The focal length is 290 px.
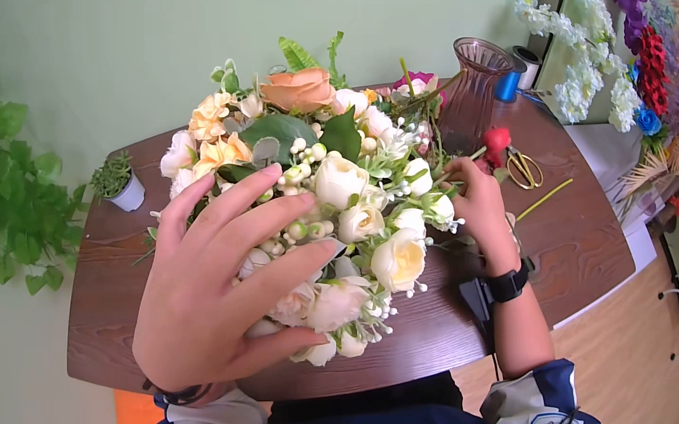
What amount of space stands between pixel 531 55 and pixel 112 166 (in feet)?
3.342

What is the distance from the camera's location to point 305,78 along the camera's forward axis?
0.192 meters

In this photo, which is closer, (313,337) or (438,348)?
(313,337)

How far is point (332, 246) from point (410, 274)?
0.045 m

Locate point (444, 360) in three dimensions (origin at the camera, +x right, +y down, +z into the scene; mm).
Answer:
(150, 206, 354)

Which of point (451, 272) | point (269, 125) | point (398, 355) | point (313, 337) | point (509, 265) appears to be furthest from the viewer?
point (451, 272)

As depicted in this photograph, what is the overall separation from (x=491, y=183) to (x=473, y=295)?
0.144 meters

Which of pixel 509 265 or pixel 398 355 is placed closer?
pixel 509 265

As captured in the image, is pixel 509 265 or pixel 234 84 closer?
pixel 234 84

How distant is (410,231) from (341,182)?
0.044 metres

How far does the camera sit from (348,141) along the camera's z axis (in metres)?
0.188

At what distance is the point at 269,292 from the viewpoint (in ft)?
0.416

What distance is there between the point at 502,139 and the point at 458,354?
0.311 m

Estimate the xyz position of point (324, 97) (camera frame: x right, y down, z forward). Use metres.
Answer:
(-0.010, -0.081, 0.198)

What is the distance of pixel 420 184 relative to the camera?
0.203 metres

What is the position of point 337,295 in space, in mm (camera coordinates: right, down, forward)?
(-1, 43, 146)

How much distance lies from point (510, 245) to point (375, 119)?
0.234 m

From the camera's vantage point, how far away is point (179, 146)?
0.187 metres

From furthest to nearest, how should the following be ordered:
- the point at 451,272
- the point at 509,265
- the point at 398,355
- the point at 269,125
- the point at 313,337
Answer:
the point at 451,272
the point at 398,355
the point at 509,265
the point at 269,125
the point at 313,337

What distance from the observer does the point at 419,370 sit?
1.155 ft

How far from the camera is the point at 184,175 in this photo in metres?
0.187

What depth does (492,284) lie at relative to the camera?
13.09 inches

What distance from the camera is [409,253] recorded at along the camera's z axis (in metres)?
0.150
